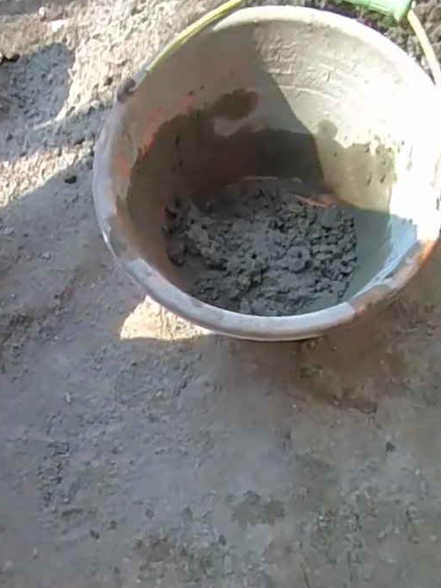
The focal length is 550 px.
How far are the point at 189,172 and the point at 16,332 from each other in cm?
25.9

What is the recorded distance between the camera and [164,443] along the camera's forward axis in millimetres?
537

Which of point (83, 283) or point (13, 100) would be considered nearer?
point (83, 283)

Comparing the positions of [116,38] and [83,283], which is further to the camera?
[116,38]

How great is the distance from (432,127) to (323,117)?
0.431 feet

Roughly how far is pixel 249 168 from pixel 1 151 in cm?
34.1

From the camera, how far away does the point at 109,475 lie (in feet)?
1.71

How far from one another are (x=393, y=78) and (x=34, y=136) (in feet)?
1.55

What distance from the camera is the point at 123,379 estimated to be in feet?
1.86

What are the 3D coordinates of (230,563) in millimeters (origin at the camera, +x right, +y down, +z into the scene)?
(9, 239, 485)

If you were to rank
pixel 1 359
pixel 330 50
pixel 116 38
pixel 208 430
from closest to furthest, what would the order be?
1. pixel 330 50
2. pixel 208 430
3. pixel 1 359
4. pixel 116 38

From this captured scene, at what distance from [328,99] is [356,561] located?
16.78 inches

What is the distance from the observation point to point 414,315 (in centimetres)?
57.7

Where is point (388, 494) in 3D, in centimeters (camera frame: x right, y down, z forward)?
(15.6, 18.6, 50.9)

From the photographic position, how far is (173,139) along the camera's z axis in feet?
1.73

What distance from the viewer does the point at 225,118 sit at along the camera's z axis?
560mm

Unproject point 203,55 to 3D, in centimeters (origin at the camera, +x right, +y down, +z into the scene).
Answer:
(-1.5, -20.9, 48.5)

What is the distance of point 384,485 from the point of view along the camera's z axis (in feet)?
1.68

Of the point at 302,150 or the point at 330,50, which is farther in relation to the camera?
the point at 302,150

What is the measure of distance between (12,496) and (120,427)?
0.12m

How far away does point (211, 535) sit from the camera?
49.5cm

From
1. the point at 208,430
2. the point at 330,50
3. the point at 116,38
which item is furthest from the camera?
the point at 116,38

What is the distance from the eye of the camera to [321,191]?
2.045 ft
